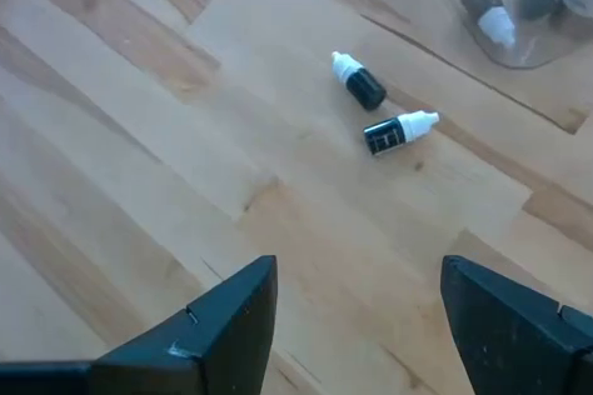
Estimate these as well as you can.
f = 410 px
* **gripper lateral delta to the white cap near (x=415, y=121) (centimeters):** 4.3 to the right
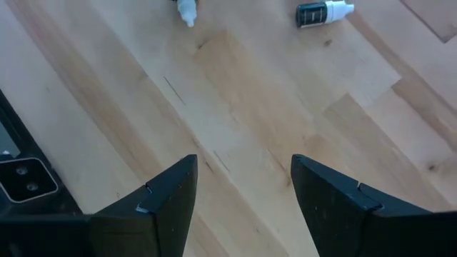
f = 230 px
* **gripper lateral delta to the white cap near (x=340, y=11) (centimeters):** 8.6 to the right
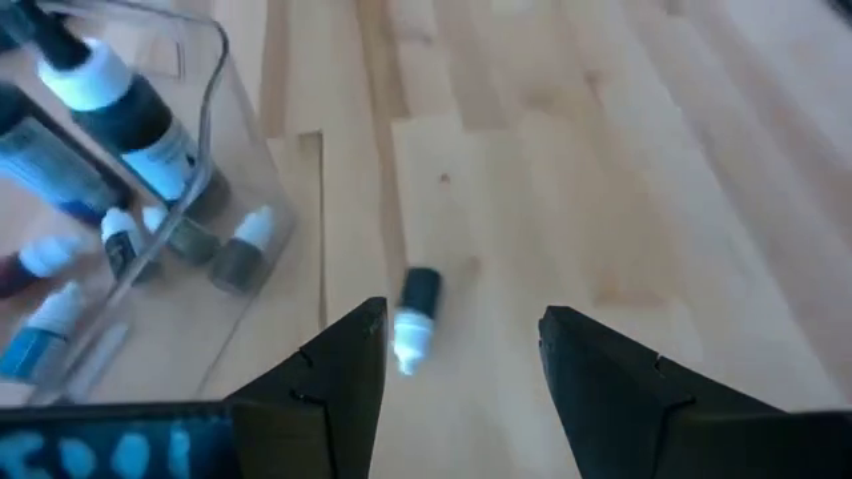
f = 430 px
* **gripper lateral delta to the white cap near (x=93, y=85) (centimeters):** 14.6 to the left
